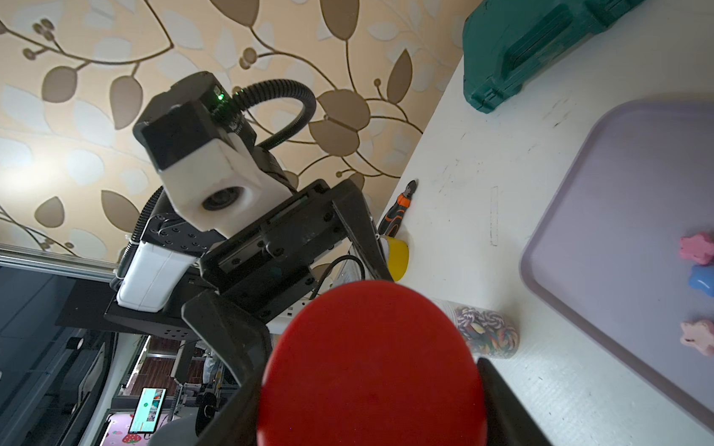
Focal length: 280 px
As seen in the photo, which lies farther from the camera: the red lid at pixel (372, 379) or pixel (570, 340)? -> pixel (570, 340)
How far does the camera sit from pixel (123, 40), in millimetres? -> approximately 552 mm
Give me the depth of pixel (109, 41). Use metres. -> approximately 0.549 m
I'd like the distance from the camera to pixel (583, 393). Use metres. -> approximately 0.279 m
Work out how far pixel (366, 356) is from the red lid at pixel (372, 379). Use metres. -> approximately 0.006 m
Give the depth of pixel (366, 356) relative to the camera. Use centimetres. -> approximately 8.9 cm
